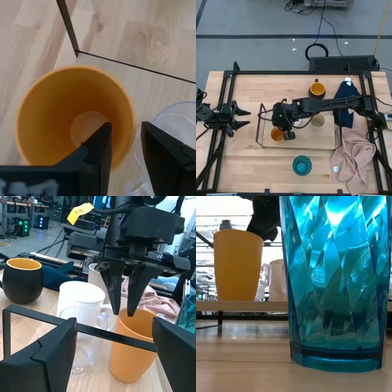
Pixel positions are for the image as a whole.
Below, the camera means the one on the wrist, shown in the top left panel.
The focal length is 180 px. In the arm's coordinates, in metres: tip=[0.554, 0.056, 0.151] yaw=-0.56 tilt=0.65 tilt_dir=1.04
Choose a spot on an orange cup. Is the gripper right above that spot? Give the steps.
Orange cup: pixel (70, 114)
Going straight down, the gripper lands at: (119, 141)
Offset right in the picture ≈ -0.046 m
Offset up in the picture ≈ 0.018 m
Picture right, in the arm's axes = (cos(yaw), sin(yaw)) = (cos(-0.56), sin(-0.56)) = (0.847, -0.531)
Picture up, in the arm's axes = (-sin(yaw), cos(yaw)) = (0.531, 0.847)
Move = offset right × picture right + offset up × picture up = -0.046 × (0.847, -0.531) + 0.018 × (0.531, 0.847) = (-0.029, 0.040) m
Target = tip + move = (0.554, 0.056) + (-0.029, 0.040) = (0.525, 0.096) m
Length of the move = √((-0.029)² + 0.040²) = 0.049 m
Lined up (within 0.02 m)? 0.049 ≥ 0.02, so no
